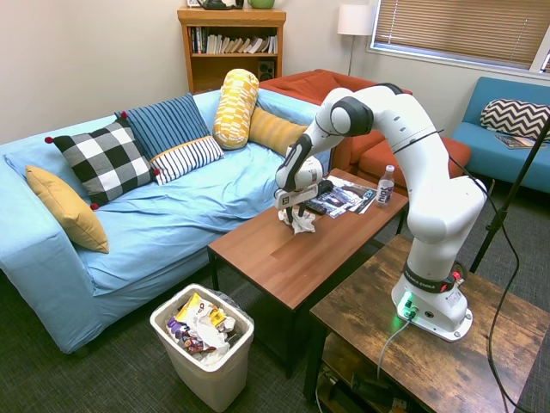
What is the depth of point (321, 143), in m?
1.047
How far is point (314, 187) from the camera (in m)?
1.407
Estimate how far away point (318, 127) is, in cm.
102.9
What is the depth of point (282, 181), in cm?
119.1
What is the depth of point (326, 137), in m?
1.030
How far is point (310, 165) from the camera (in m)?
1.215
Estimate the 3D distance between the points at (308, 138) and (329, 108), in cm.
11.7
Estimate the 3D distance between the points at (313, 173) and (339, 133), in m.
0.227
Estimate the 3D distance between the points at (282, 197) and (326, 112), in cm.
44.3
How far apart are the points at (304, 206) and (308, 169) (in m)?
0.269
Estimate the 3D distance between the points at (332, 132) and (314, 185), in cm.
40.7
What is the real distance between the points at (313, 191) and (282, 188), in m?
0.253
